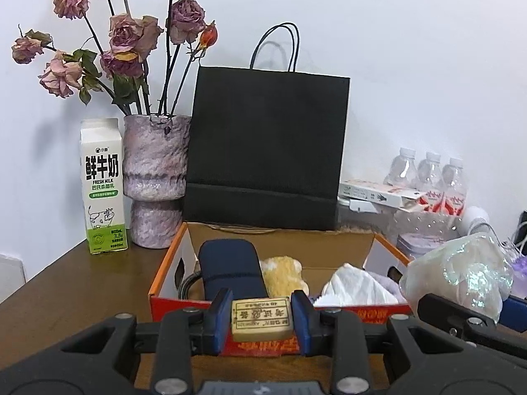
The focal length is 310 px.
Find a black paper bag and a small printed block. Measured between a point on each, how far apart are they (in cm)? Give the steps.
Black paper bag: at (264, 151), depth ≈ 49.5 cm
Small printed block: at (262, 318), depth ≈ 12.8 cm
Difference across the image ≈ 15.4 cm
Depth difference = 49.5 − 12.8 = 36.7 cm
Straight-line distance = √(difference across the image² + depth difference²) = √(15.4² + 36.7²) = 39.8 cm
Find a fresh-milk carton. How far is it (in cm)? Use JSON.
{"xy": [104, 192], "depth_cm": 47.8}
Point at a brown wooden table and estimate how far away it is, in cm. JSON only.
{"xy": [57, 288], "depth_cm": 37.4}
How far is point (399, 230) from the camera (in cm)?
58.1
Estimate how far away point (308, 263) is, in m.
0.52
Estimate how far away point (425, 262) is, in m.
0.15
